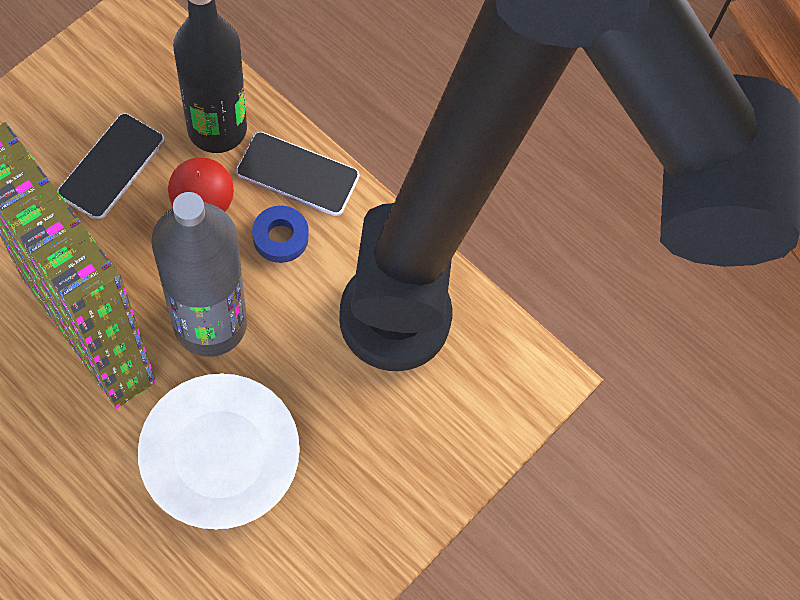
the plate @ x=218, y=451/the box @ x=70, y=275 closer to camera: box
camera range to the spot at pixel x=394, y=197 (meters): 1.62
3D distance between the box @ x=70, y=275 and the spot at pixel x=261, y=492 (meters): 0.37
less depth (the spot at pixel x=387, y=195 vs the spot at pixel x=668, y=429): spot at pixel x=387, y=195
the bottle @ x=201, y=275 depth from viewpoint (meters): 1.31
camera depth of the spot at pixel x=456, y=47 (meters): 2.77
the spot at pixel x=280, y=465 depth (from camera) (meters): 1.47
